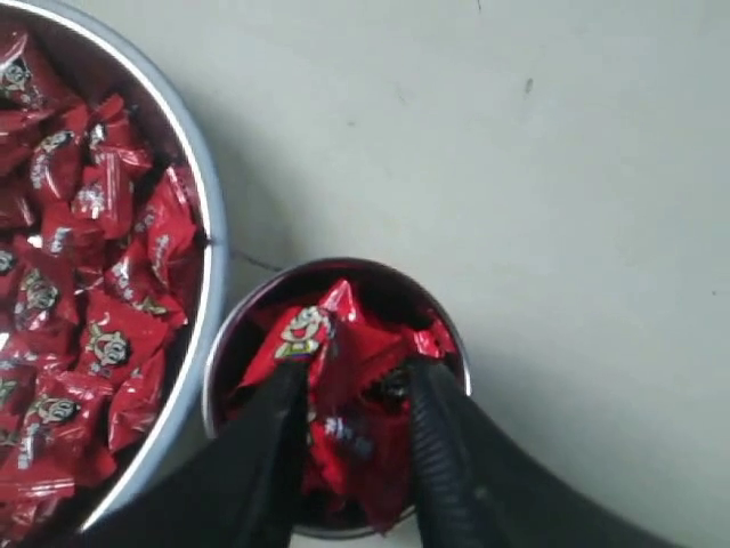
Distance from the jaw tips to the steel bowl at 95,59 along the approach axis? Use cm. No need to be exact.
13 cm or so.

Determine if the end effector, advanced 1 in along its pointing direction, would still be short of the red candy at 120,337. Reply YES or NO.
YES

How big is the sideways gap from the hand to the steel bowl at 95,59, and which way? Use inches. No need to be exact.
About 4 in to the left, I think.

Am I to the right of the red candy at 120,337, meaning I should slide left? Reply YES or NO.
YES

